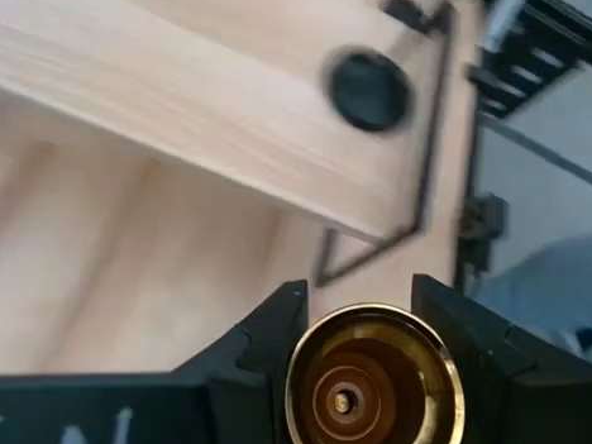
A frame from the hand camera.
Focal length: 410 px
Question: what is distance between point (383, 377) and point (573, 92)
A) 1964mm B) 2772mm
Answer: B

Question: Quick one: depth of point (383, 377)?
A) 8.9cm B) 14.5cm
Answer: A

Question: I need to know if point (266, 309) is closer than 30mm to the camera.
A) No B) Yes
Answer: A

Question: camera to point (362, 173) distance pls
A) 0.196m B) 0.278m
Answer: B

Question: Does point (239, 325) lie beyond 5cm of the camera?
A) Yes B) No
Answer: A

